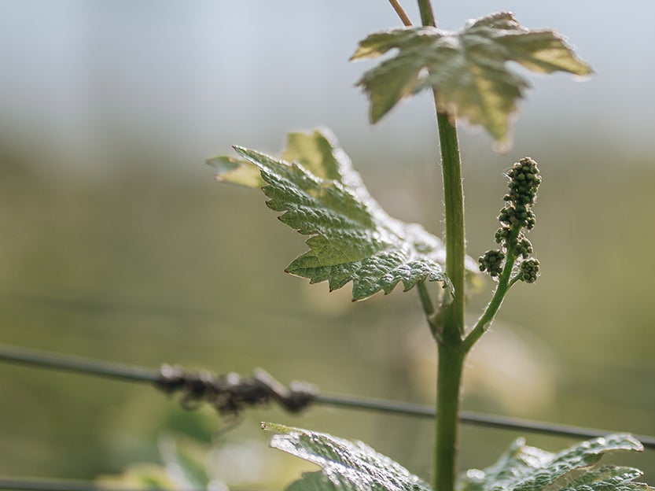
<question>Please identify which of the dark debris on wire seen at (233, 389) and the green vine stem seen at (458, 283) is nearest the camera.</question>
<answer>green vine stem</answer>
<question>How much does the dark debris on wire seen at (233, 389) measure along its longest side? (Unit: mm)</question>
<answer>50</answer>
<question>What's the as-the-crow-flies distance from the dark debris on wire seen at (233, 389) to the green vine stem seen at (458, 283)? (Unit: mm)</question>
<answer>114</answer>
